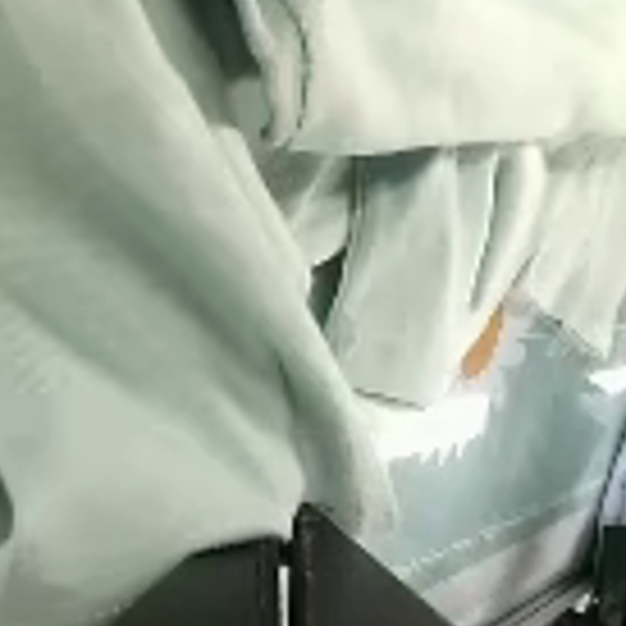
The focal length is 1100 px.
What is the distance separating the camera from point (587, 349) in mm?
619

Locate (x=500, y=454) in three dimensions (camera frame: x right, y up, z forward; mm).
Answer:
(95, -72, 555)

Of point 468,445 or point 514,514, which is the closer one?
point 468,445

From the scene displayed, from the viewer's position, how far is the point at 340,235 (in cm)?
34.2

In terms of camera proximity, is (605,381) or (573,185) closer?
(573,185)

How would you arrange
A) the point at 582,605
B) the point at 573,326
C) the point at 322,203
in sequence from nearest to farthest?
the point at 322,203 → the point at 573,326 → the point at 582,605

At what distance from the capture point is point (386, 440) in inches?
17.30

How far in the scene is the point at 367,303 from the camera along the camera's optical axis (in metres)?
0.36

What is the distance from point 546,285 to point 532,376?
59mm

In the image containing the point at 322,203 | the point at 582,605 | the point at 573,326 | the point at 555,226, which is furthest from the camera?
the point at 582,605

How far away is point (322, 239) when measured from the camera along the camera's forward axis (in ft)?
1.10

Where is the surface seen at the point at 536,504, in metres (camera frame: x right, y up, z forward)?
(0.130, -0.111, 0.632)

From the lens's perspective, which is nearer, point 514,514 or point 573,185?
point 573,185

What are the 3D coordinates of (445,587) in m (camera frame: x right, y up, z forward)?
(0.067, -0.139, 0.551)

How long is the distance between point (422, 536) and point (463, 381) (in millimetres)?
77

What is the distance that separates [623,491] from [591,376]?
0.511 ft

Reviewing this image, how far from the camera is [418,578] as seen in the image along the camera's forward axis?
0.52 m

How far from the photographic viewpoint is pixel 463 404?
0.49m

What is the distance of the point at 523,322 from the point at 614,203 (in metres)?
0.09

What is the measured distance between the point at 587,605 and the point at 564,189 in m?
0.37

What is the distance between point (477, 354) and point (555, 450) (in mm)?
164

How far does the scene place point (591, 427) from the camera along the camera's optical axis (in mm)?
678

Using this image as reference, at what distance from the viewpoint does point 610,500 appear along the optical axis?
2.500 ft
